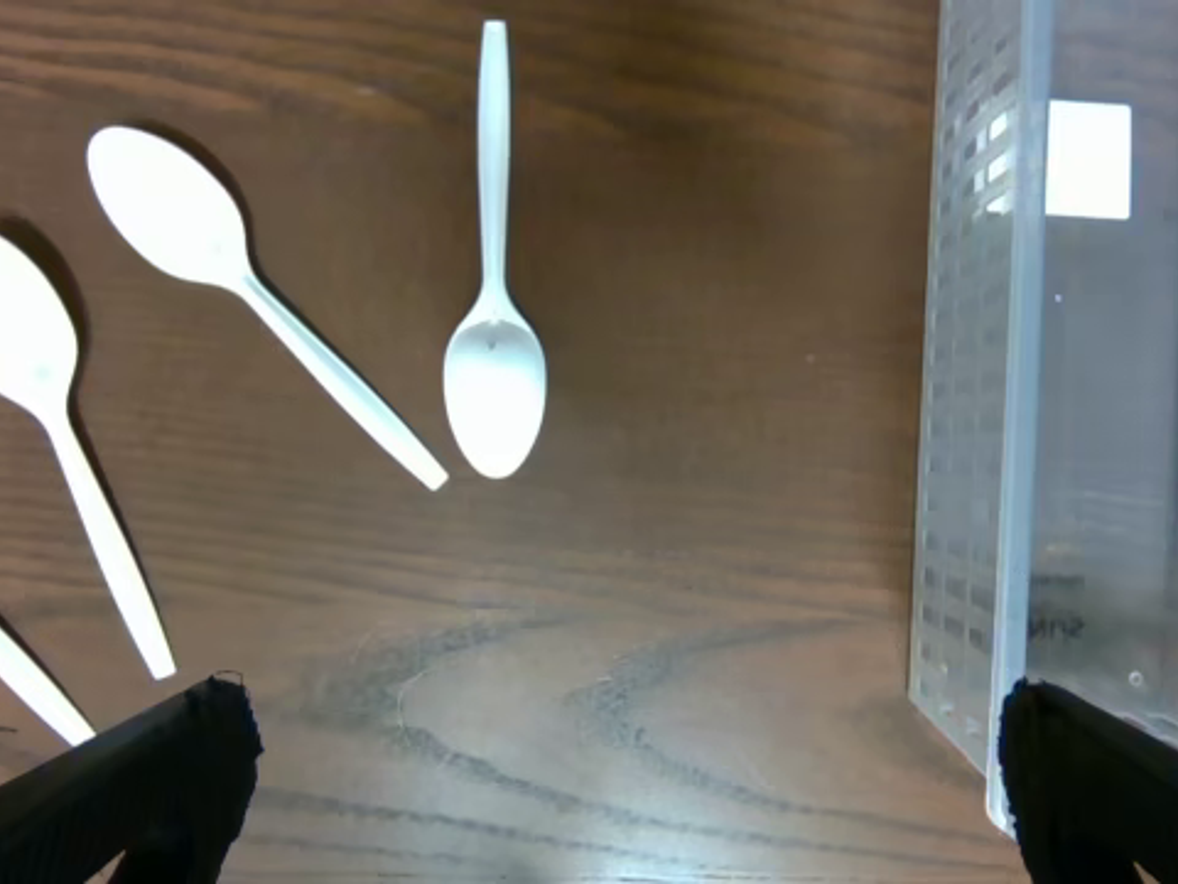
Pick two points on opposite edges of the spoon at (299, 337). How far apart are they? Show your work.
True size ≈ 17.5 cm
Edge pixels: (96, 134), (443, 481)
Size in pixels = √((443 - 96)² + (481 - 134)²) = 491 px
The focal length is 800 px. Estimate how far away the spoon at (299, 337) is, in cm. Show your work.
Depth = focal length × true size / size in pixels = 800 × 17.5 / 491 = 28.5 cm
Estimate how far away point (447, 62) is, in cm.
29.7
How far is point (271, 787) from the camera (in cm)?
29.0
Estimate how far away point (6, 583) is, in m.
0.285
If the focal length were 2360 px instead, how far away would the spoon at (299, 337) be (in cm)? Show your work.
Depth = focal length × true size / size in pixels = 2360 × 17.5 / 491 = 84.1 cm
